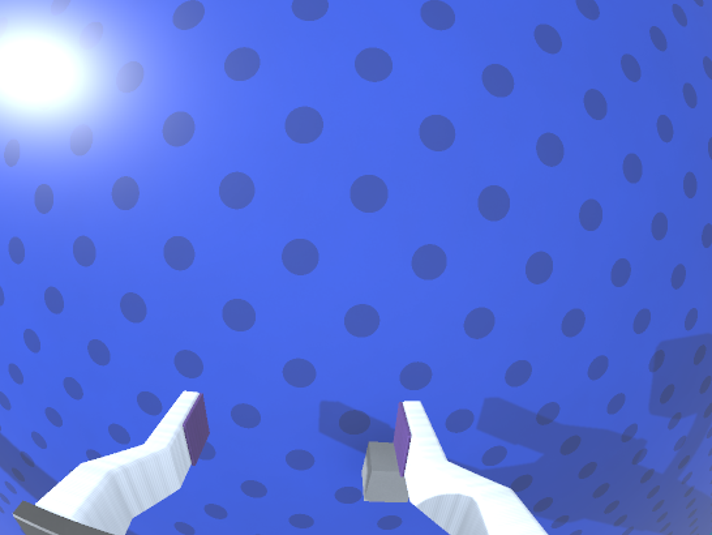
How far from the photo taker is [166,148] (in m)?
0.132

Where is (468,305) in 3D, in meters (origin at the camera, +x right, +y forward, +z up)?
(0.048, 0.152, -0.016)

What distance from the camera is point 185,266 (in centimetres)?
14.3

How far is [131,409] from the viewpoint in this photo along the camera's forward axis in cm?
15.8

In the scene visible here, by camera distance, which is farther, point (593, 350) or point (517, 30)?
point (593, 350)

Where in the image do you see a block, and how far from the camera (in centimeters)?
(382, 475), 14.6 centimeters

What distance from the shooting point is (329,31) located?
0.410 ft

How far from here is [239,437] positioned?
16.3cm

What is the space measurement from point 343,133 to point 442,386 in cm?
11.6

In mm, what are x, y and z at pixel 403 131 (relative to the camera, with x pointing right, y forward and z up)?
(19, 135, 52)

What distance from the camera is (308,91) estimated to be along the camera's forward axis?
0.130 metres

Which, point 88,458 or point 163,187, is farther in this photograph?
point 88,458

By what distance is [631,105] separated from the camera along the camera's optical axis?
0.442ft

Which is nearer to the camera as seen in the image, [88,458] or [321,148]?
[321,148]

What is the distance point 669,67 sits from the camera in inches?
5.11

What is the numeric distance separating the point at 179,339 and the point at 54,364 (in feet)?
0.288

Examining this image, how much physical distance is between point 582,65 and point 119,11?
0.209 meters

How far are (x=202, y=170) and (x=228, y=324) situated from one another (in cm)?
6.4
